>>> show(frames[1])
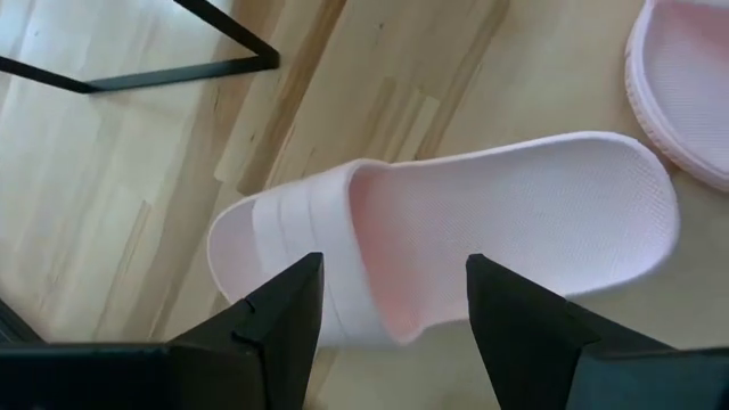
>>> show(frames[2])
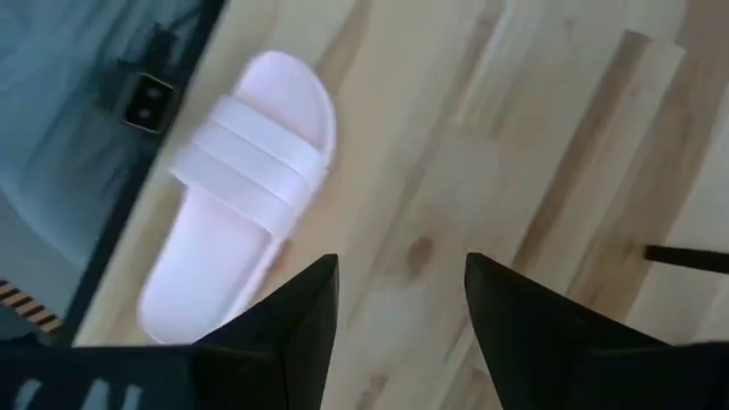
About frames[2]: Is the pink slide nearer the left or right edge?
left
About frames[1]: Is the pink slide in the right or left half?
right
